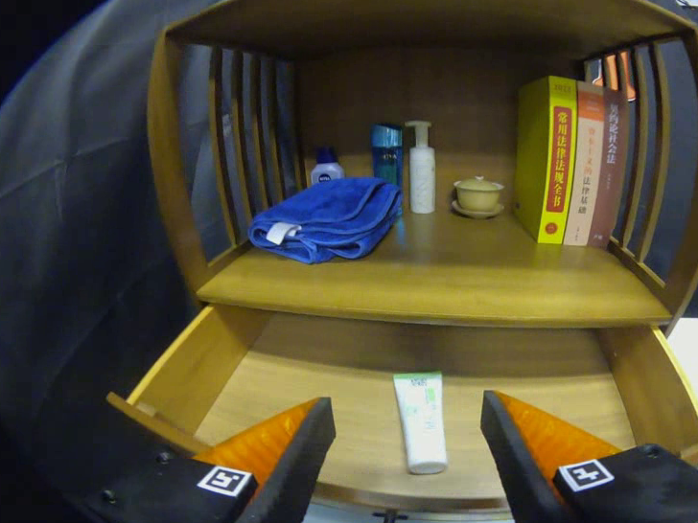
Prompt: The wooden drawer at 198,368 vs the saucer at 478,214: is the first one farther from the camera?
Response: nope

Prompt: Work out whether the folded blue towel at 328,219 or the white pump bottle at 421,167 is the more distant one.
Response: the white pump bottle

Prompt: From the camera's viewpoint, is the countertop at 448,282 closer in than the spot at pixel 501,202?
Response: yep

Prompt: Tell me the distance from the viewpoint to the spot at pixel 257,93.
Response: approx. 39.2 cm

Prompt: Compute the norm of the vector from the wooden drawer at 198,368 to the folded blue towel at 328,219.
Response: approx. 25.1 cm

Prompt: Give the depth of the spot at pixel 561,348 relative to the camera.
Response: approx. 31.1 cm

